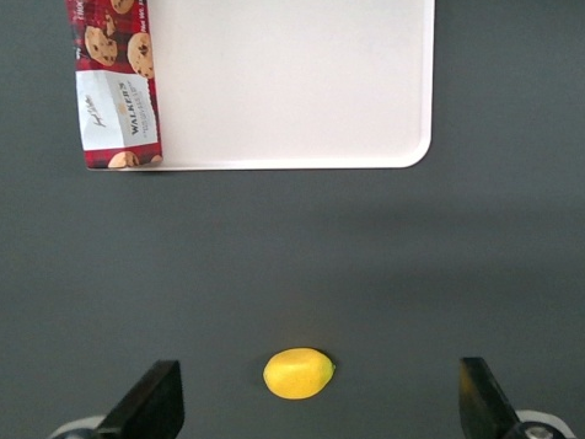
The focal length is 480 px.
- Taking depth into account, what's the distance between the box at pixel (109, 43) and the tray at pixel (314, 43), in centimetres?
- approx. 20.3 cm
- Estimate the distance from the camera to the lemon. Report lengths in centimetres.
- approx. 56.5 cm
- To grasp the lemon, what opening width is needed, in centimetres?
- approx. 8.4 cm
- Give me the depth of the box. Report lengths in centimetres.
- approx. 45.7 cm
